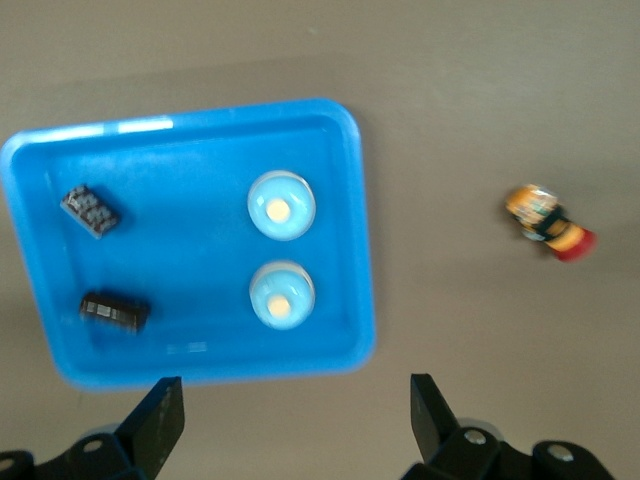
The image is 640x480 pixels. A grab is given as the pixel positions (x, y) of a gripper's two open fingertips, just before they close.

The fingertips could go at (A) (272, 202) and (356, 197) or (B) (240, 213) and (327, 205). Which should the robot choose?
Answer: B

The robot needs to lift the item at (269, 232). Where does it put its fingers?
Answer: [[248, 175], [317, 233]]

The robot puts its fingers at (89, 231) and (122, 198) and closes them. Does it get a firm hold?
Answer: Yes

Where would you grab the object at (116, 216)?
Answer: [[78, 229], [121, 187]]

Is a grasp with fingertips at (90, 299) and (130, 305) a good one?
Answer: No

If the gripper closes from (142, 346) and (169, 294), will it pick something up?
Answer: No

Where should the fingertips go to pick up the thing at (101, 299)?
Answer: [[82, 290], [158, 322]]

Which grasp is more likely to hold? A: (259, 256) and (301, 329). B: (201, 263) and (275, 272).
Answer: A

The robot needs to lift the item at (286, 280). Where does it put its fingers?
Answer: [[242, 279], [323, 305]]

